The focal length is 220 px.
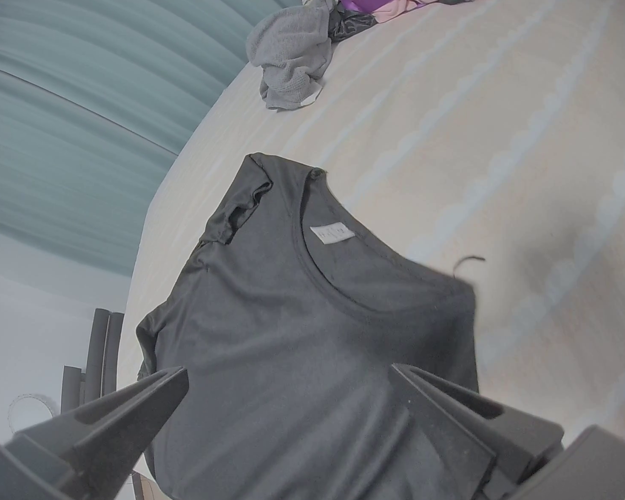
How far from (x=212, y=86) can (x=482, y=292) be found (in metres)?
1.612

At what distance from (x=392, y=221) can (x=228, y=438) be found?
265 mm

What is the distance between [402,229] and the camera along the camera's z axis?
0.525 feet

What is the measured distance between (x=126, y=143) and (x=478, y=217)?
1825mm

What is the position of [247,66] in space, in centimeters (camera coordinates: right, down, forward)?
(-28.3, -88.8, 85.0)

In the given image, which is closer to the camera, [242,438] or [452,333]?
[452,333]

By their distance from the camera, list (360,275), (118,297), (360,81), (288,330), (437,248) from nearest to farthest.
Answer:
(437,248)
(360,275)
(288,330)
(360,81)
(118,297)

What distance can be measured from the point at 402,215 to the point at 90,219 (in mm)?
2320

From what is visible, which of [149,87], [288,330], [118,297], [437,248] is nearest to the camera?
[437,248]

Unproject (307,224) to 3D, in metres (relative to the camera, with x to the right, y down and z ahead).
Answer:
(-0.005, -0.025, 0.217)

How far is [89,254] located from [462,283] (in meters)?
2.749

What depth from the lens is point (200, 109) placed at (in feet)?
3.876

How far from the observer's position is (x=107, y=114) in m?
0.908

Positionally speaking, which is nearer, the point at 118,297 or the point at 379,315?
the point at 379,315

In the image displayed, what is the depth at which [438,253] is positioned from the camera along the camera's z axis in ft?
0.457

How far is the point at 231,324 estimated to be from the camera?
23.6cm

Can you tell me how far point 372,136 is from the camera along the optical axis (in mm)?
205

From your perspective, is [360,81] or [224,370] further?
[360,81]

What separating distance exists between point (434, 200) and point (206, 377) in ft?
1.004

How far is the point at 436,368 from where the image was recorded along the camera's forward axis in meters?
0.111

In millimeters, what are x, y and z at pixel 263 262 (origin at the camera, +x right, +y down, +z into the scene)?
(-54, 14, 238)

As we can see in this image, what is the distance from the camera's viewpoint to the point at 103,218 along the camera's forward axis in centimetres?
139.5

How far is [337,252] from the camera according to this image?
0.184 m
